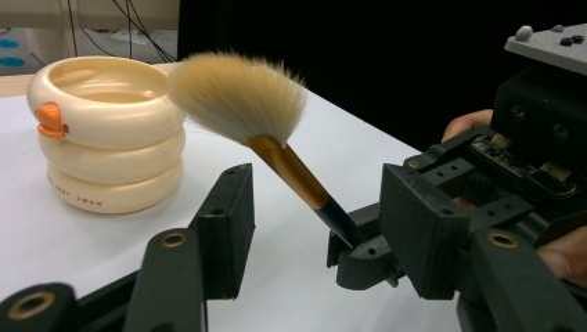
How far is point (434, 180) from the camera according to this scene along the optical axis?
0.15 meters

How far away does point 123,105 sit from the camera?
0.634 feet

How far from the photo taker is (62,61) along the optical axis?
21.6 centimetres

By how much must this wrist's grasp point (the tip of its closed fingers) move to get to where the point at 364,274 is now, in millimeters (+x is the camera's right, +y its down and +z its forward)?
(17, 35, 2)

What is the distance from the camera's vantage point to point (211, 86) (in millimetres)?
62

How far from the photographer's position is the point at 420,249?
77 mm

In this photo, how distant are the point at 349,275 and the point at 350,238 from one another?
15 millimetres

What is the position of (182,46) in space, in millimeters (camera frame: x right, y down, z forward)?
(-530, -576, 1439)

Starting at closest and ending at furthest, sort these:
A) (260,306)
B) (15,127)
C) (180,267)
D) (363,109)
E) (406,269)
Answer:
(180,267)
(406,269)
(260,306)
(15,127)
(363,109)

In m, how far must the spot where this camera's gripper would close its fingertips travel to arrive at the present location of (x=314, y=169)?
0.26

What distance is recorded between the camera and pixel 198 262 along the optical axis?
0.205ft

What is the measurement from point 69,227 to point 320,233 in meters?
0.20

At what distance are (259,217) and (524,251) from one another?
0.24 metres

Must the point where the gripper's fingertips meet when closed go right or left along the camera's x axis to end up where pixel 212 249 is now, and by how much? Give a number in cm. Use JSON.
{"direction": "left", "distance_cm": 3.0}

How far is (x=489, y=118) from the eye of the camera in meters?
0.18

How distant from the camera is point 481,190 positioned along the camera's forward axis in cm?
15.5

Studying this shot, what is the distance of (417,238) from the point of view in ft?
0.26

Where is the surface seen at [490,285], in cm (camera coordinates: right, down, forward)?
(3.8, 2.3, 5.7)

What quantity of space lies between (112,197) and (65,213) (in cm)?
4.3

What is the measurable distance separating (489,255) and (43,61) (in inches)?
87.69

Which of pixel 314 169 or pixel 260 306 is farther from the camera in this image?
pixel 314 169

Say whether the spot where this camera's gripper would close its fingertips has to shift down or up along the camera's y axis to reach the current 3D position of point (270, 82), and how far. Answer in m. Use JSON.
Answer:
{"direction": "up", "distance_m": 0.025}

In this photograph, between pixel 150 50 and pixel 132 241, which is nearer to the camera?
pixel 132 241

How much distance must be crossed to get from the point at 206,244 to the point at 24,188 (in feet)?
0.83

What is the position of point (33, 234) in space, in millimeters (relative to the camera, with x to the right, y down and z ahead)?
(-182, 49, 209)

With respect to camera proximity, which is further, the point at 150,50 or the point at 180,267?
the point at 150,50

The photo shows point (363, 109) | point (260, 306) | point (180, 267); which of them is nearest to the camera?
point (180, 267)
